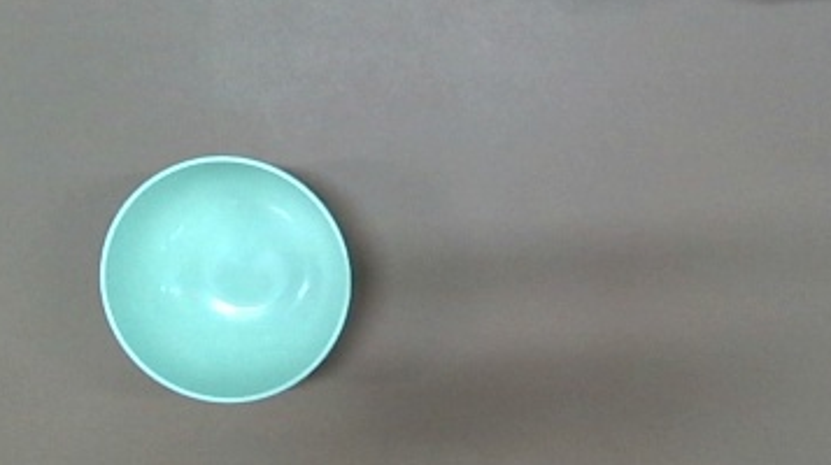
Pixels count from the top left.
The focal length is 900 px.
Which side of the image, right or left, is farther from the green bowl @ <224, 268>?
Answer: right
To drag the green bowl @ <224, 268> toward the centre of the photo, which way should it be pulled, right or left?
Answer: right
